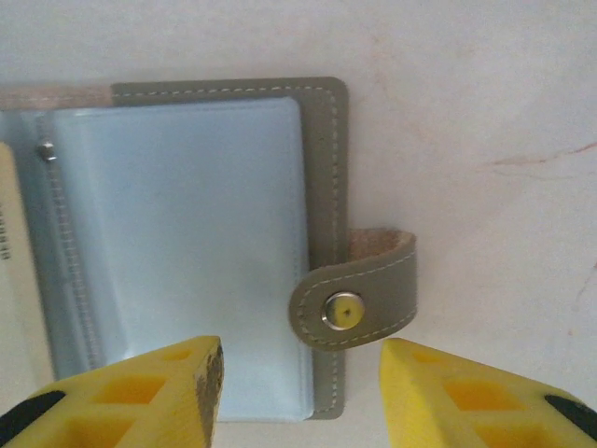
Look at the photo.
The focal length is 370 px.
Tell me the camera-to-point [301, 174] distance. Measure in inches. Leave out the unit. 3.9
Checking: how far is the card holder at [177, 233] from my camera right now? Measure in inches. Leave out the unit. 4.1
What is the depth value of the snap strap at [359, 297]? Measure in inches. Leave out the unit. 3.5
